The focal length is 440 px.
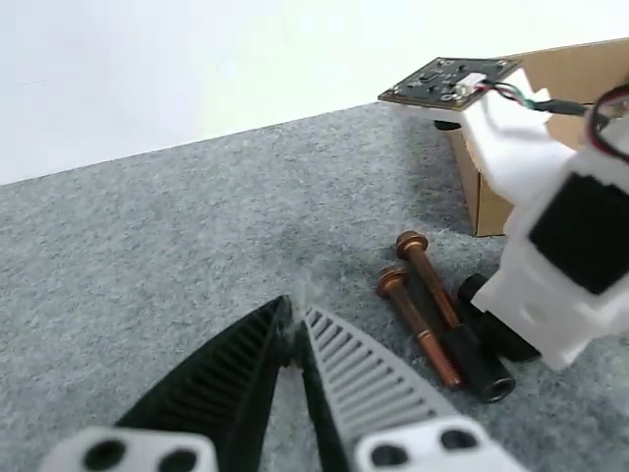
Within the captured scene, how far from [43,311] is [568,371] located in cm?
31.4

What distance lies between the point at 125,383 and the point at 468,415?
0.177 meters

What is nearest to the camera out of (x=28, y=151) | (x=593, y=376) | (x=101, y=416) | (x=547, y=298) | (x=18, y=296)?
(x=547, y=298)

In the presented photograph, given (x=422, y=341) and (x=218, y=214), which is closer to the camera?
(x=422, y=341)

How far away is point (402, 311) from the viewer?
236mm

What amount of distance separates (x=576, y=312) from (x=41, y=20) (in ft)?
1.478

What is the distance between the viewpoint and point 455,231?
281mm

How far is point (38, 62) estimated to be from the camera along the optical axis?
0.403m

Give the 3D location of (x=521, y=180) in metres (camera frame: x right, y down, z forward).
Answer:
(0.073, -0.019, 0.157)

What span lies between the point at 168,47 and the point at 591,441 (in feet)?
1.357

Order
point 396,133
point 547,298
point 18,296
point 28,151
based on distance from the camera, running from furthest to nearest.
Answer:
point 28,151 → point 396,133 → point 18,296 → point 547,298

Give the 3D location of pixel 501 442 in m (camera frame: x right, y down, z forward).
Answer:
(0.077, 0.085, 0.184)

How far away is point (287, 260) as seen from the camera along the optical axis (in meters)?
0.291

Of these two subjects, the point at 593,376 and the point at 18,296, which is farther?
the point at 18,296

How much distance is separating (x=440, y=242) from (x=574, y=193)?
14.6 centimetres

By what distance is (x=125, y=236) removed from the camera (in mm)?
348

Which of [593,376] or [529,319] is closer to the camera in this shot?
[529,319]

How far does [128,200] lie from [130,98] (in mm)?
107

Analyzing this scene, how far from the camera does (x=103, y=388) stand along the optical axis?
0.795 ft

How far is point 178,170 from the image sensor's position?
1.357 feet

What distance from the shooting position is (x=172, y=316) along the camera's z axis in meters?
0.273

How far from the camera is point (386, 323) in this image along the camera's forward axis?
239mm

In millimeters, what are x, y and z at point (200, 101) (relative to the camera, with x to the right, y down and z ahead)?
(-112, -130, 433)
